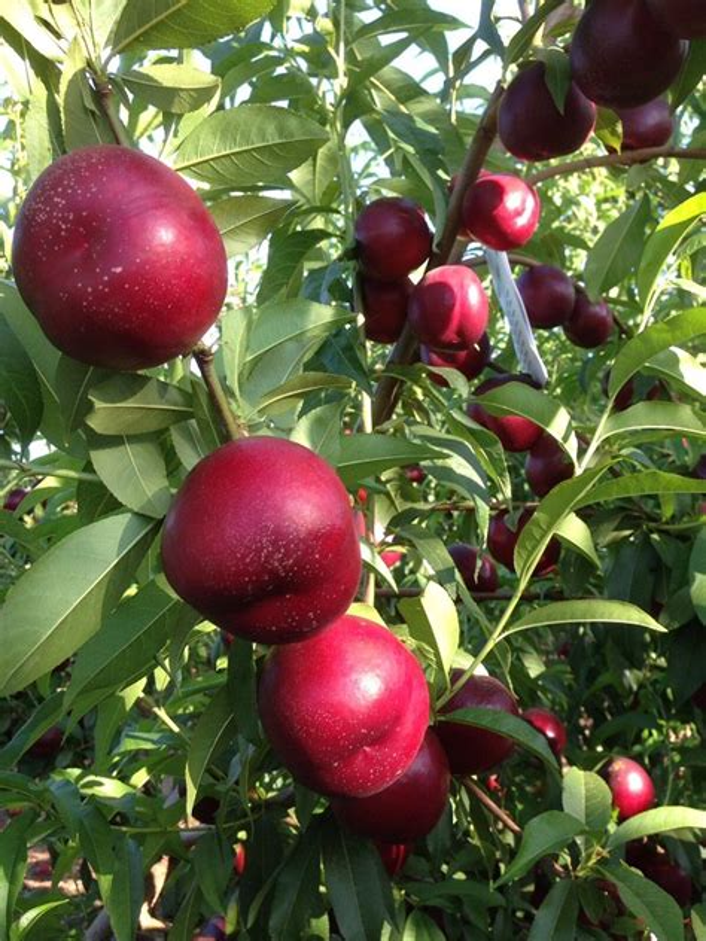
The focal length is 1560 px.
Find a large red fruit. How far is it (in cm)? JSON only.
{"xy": [119, 258], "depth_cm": 53.4}
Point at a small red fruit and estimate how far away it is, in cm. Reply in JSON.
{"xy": [262, 541], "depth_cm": 56.2}
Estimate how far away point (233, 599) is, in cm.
56.7
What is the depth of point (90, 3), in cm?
56.7
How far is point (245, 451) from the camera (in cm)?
56.9
